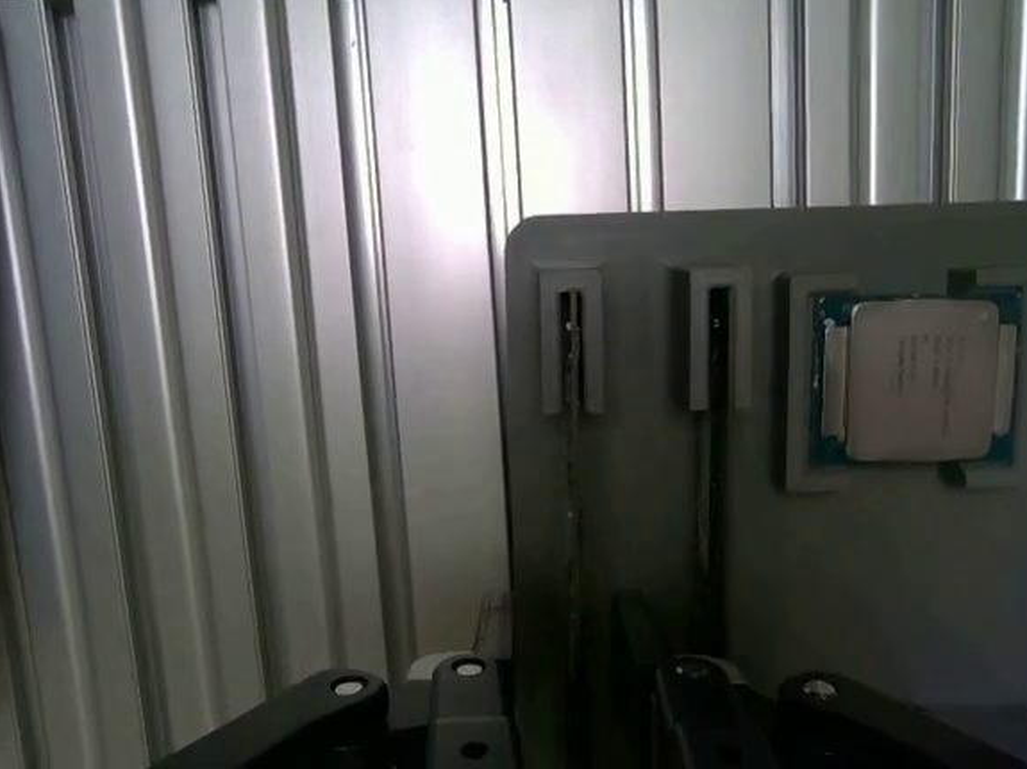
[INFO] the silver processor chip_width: 3.8 cm
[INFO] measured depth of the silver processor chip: 17.7 cm
